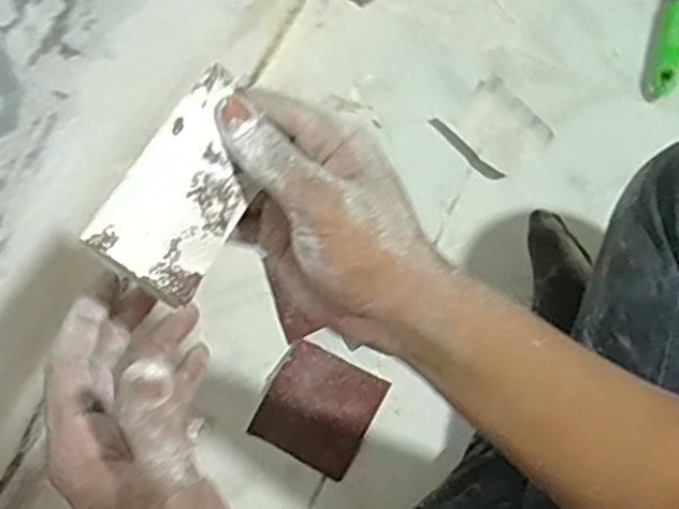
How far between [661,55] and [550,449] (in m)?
0.603

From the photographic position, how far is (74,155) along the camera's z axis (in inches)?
23.33

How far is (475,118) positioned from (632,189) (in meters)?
0.297

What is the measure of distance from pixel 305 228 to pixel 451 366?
97 mm

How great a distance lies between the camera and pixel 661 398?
35.8 cm

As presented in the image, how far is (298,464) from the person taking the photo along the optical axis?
0.672 meters

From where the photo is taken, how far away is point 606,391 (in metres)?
0.346

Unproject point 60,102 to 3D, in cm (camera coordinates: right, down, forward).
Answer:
(-20.3, -11.1, 55.3)

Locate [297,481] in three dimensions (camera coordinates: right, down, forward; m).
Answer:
(-0.038, 0.202, 0.666)

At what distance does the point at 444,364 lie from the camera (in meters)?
0.351

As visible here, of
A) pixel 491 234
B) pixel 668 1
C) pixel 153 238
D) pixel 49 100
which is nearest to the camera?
pixel 153 238

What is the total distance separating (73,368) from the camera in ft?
1.164

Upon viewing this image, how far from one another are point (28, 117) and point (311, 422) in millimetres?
345

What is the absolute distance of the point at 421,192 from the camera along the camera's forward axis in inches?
31.03

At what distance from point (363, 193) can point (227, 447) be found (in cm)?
42.1

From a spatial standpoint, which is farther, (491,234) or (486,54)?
(486,54)

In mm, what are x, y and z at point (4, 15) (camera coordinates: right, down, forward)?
(-208, -149, 474)

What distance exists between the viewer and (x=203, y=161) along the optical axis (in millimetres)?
333

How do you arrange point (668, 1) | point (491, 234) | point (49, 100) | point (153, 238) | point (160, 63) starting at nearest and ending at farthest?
point (153, 238)
point (49, 100)
point (160, 63)
point (491, 234)
point (668, 1)

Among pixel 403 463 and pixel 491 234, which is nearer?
pixel 403 463

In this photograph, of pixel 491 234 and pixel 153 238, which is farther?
pixel 491 234

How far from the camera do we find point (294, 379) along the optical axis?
0.685m

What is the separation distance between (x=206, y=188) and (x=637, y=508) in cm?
25.1
